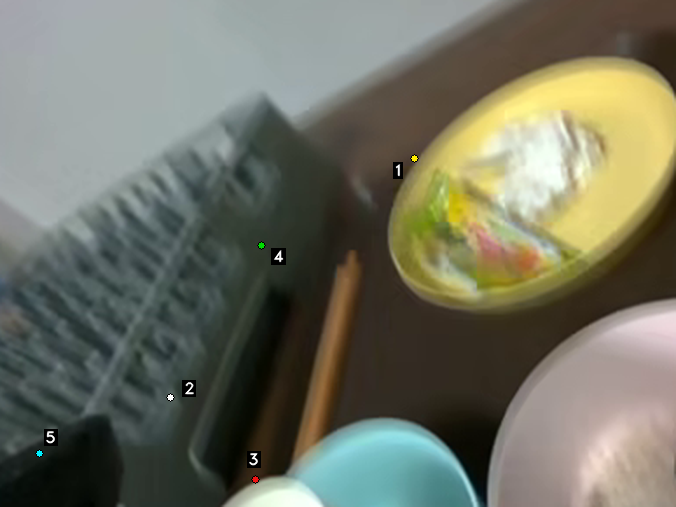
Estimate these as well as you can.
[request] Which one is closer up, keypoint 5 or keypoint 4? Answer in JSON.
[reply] {"result": "keypoint 5"}
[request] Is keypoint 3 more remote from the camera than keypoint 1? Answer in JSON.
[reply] {"result": false}
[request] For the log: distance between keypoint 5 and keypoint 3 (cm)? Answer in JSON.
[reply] {"result_cm": 28.9}
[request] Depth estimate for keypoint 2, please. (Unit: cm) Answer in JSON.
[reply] {"result_cm": 36.1}
